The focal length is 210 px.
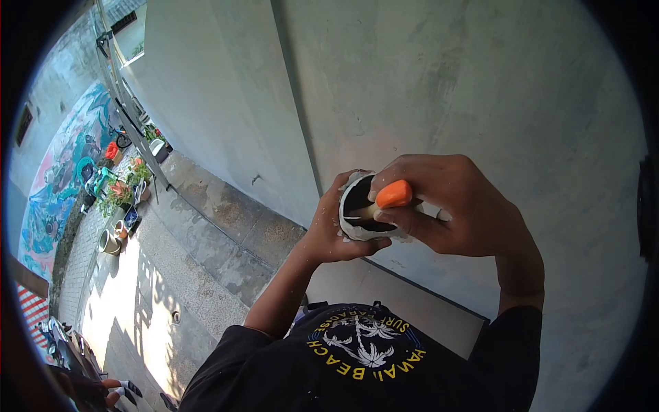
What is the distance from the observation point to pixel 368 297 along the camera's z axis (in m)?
1.259

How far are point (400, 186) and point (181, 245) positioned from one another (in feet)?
7.167

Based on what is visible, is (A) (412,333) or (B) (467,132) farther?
(B) (467,132)

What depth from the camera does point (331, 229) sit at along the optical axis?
283 millimetres

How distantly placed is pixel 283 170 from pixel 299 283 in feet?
2.395

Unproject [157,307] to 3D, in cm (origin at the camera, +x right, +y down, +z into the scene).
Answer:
(-167.1, 94.9, 133.5)

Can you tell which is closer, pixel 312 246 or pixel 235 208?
pixel 312 246

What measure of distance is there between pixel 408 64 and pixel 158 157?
3408 millimetres

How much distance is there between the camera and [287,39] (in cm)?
37.2

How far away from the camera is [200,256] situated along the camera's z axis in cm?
159.2

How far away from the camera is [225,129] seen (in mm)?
1053

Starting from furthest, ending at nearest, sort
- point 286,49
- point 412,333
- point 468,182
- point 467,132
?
1. point 286,49
2. point 467,132
3. point 412,333
4. point 468,182

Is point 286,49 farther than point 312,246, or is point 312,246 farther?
point 286,49

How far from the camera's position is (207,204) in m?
1.869

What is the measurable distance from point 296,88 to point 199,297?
1.729 m

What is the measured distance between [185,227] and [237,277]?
33.75 inches

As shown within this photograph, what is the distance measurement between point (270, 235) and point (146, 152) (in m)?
1.814

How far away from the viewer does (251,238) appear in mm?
1665

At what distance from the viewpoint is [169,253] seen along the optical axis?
1621mm

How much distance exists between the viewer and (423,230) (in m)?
0.158

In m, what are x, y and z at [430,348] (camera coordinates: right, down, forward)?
(0.139, 0.195, 0.223)

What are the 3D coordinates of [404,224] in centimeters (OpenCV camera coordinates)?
(5.8, 1.3, 16.2)

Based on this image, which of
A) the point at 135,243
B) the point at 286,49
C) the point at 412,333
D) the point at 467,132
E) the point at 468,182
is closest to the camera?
the point at 468,182
